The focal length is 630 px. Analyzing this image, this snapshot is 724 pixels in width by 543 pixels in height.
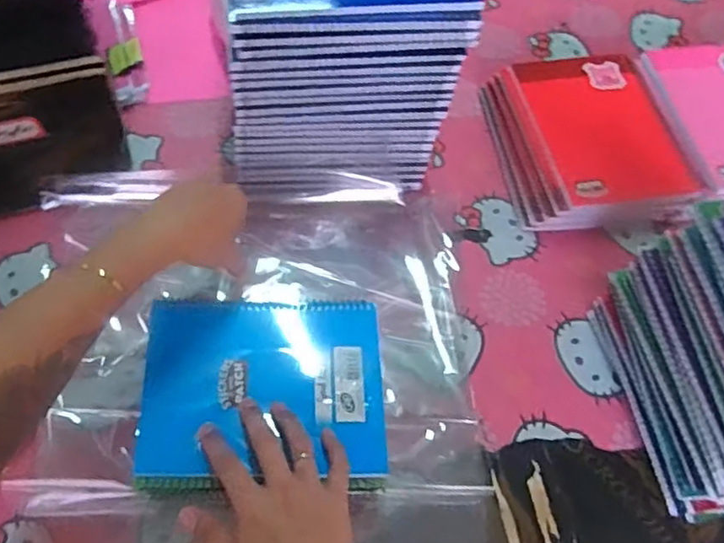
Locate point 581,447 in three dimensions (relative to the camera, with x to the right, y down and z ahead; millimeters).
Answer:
(197, 159, 612)

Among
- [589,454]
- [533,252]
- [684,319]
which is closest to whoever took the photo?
[684,319]

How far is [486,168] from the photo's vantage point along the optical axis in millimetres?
740

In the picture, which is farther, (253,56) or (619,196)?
(619,196)

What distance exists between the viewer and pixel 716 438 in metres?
0.518

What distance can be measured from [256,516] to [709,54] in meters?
0.768

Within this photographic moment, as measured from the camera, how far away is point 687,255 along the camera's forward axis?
1.736ft

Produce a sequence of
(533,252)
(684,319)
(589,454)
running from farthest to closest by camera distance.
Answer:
1. (533,252)
2. (589,454)
3. (684,319)

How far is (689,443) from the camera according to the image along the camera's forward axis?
550mm

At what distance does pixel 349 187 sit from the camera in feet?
2.248

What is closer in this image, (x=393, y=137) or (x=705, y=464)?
(x=705, y=464)

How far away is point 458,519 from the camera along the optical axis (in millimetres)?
552

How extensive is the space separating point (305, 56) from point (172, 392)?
11.69 inches

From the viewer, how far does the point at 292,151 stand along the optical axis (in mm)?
625

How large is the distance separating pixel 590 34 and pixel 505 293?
0.414 m

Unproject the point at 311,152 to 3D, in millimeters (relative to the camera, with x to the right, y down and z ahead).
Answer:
(-52, -120, 630)

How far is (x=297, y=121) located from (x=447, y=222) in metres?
0.208

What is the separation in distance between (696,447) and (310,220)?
0.397 m

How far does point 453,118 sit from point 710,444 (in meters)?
0.426

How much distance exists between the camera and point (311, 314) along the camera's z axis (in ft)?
1.835

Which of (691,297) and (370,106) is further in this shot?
(370,106)

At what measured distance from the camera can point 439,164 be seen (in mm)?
732

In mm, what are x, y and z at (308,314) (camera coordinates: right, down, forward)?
(-49, 37, 560)
